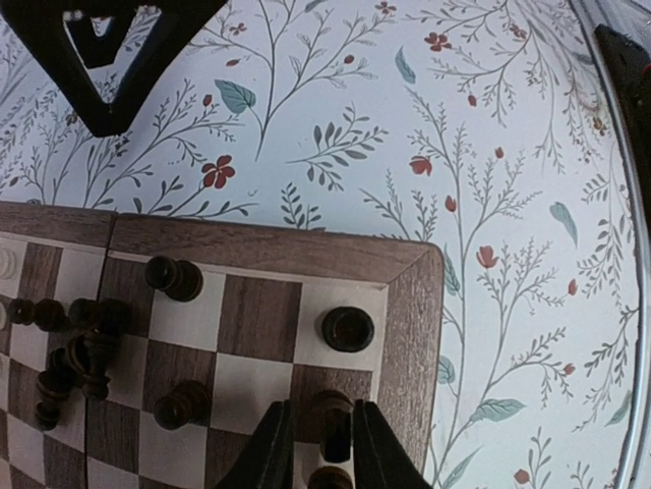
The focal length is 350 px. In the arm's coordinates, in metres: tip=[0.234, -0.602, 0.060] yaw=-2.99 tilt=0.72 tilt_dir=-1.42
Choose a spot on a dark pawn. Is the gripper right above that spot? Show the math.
Dark pawn: at (186, 404)
Going straight down, the gripper lands at: (323, 402)
Error right in the image ≈ -0.046 m
Error up in the image ≈ -0.001 m
Image right, in the arm's axes = (cos(yaw), sin(yaw)) = (cos(-2.99), sin(-2.99)) = (-0.989, -0.151)
Image up, in the arm's axes = (-sin(yaw), cos(yaw)) = (0.151, -0.989)
Move = error right × image right + error up × image up = -0.046 × (-0.989, -0.151) + (-0.001) × (0.151, -0.989) = (0.045, 0.008) m
Goal = tip + move = (0.234, -0.602) + (0.045, 0.008) = (0.279, -0.594) m
Distance to move = √(0.045² + 0.008²) = 0.046 m
Lined up (within 0.02 m)? 0.046 ≥ 0.02, so no
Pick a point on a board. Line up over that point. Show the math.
Board: at (245, 340)
Going straight down, the gripper lands at: (323, 402)
Error right in the image ≈ -0.029 m
Error up in the image ≈ 0.022 m
Image right, in the arm's axes = (cos(yaw), sin(yaw)) = (cos(-2.99), sin(-2.99)) = (-0.989, -0.151)
Image up, in the arm's axes = (-sin(yaw), cos(yaw)) = (0.151, -0.989)
Move = error right × image right + error up × image up = -0.029 × (-0.989, -0.151) + 0.022 × (0.151, -0.989) = (0.032, -0.017) m
Goal = tip + move = (0.234, -0.602) + (0.032, -0.017) = (0.266, -0.619) m
Distance to move = √(0.032² + (-0.017)²) = 0.036 m
Lined up to begin with (within 0.02 m)? 0.036 ≥ 0.02, so no
